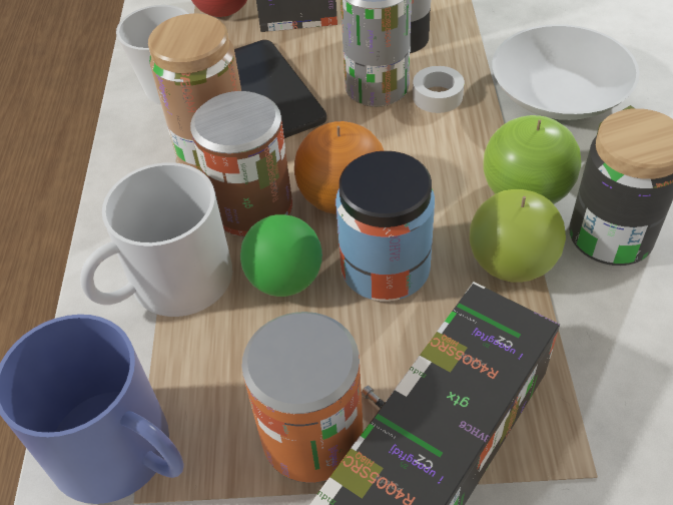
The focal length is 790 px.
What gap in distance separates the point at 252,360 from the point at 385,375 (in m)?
0.148

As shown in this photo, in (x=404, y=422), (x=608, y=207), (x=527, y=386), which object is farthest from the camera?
(x=608, y=207)

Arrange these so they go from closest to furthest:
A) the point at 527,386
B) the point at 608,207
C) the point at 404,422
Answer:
the point at 404,422
the point at 527,386
the point at 608,207

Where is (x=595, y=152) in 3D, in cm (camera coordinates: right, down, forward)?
(19.8, -7.6, 61.0)

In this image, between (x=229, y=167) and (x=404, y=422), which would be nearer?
(x=404, y=422)

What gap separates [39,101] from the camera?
1.958 m

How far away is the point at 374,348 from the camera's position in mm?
625

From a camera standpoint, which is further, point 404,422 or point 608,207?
point 608,207

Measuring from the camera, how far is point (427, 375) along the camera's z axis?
0.529m

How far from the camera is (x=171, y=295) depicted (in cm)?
63.1

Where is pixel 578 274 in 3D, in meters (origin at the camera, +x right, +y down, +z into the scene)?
(0.201, 0.018, 0.663)

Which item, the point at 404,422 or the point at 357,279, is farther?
the point at 357,279

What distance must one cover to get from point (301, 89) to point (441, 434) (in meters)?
0.436

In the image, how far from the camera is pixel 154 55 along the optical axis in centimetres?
66.3

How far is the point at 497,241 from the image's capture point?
2.018 feet

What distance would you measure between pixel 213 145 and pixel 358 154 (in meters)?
0.122

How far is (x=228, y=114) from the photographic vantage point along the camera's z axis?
25.35 inches

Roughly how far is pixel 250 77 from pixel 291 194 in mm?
172

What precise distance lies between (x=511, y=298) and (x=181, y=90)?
0.326m

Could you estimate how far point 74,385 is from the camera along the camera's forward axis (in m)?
0.584

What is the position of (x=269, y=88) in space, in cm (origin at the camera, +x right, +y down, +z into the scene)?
(-6.9, -17.0, 82.2)

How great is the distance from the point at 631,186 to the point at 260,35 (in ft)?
1.553

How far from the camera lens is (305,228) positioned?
631 millimetres
